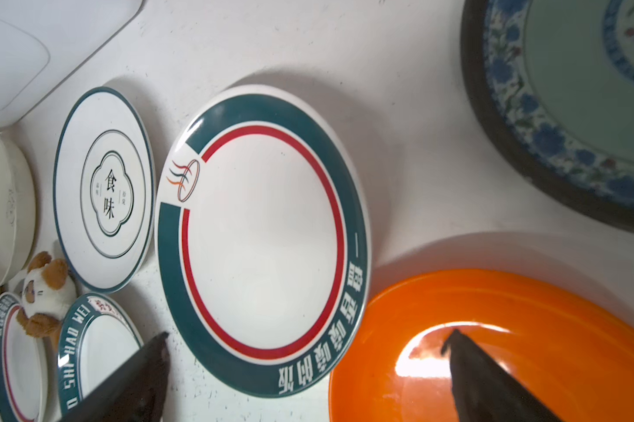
> The green-rimmed white plate @ (104, 176) should sit in the middle of the final image. Adding canvas is not allowed, only trimming: which side, left or right?
Right
> Stitching this image onto the left end of a panorama, would the blue-green patterned plate @ (597, 17) sit nearer the stitch line than the far edge?
Yes
> Sharing only one half of the picture, left or right, which half would mostly leave out the green-rimmed white plate @ (104, 176)?
Right
